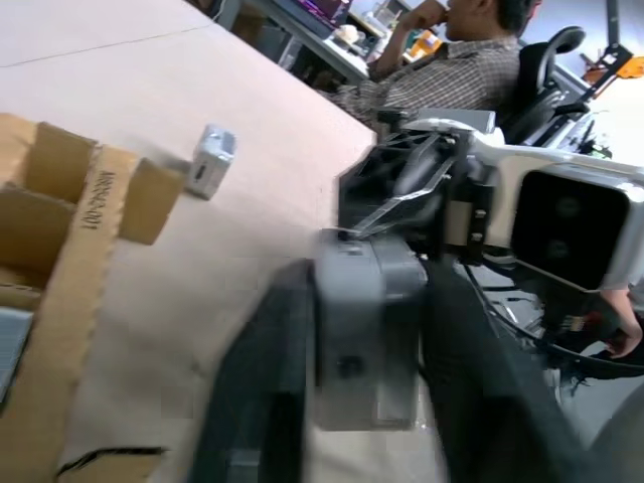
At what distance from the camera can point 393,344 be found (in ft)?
0.28

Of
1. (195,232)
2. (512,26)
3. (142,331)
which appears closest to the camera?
(142,331)

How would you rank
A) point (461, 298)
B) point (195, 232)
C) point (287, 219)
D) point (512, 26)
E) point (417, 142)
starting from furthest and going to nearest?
point (512, 26) → point (287, 219) → point (195, 232) → point (417, 142) → point (461, 298)

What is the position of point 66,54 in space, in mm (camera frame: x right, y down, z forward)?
(-211, -158, 321)

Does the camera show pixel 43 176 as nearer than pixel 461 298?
No

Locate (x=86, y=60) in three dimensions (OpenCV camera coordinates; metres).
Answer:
(-0.201, -0.157, 0.330)

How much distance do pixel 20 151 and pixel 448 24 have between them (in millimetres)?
1039

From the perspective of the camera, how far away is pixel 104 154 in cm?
19.9

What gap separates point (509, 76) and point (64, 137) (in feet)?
3.14

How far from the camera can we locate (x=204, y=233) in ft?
0.86

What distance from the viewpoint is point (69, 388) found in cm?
11.7

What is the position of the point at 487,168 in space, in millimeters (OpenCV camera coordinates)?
(64, -31, 155)

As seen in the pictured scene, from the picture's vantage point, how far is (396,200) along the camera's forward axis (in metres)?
0.10

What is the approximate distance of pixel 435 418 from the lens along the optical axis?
0.255ft

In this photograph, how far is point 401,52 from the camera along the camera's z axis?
1.01 m

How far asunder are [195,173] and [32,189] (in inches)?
4.01

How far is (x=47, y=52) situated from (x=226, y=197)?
184mm

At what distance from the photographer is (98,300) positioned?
142mm

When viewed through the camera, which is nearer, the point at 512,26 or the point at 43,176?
the point at 43,176

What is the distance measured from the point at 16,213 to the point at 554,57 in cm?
108.0

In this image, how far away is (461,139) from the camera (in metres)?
0.15

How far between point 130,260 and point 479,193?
17.7 cm

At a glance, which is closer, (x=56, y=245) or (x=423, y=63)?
(x=56, y=245)
